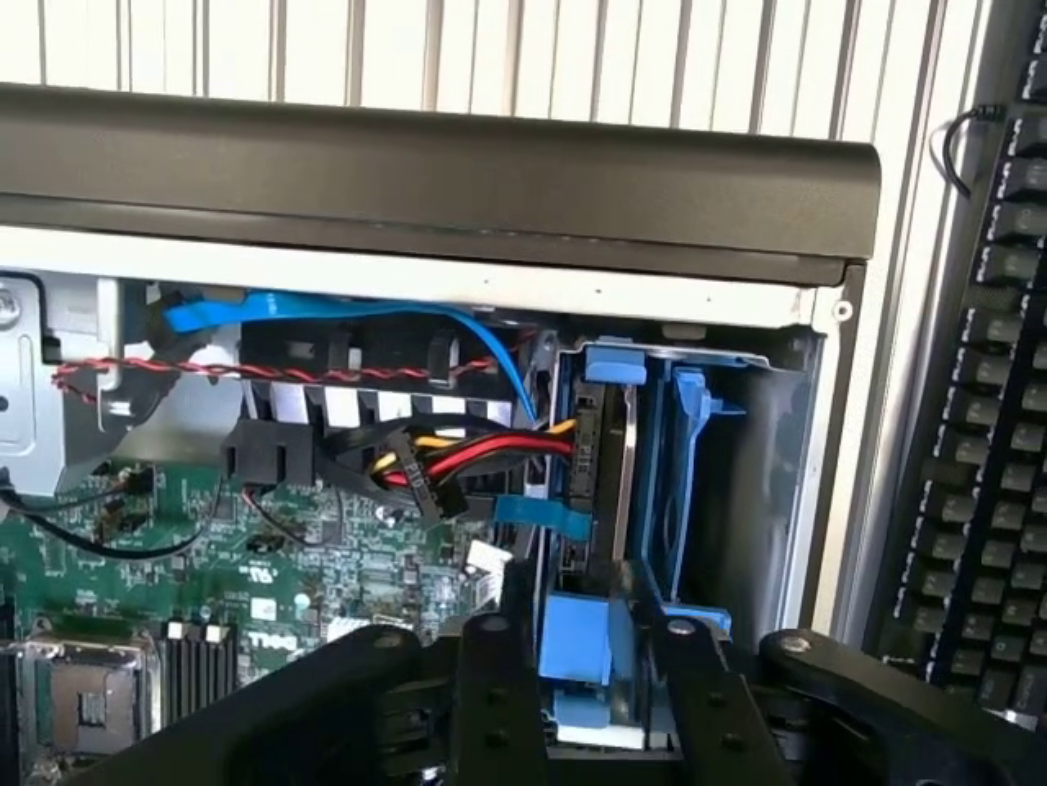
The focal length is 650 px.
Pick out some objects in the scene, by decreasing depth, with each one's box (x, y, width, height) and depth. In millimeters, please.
green motherboard: [0, 465, 484, 221], 347 mm
black power connector cable: [240, 486, 105, 63], 318 mm
black keyboard: [867, 13, 180, 716], 317 mm
black power connector cable: [942, 105, 64, 95], 299 mm
black power connector cable: [0, 478, 224, 84], 283 mm

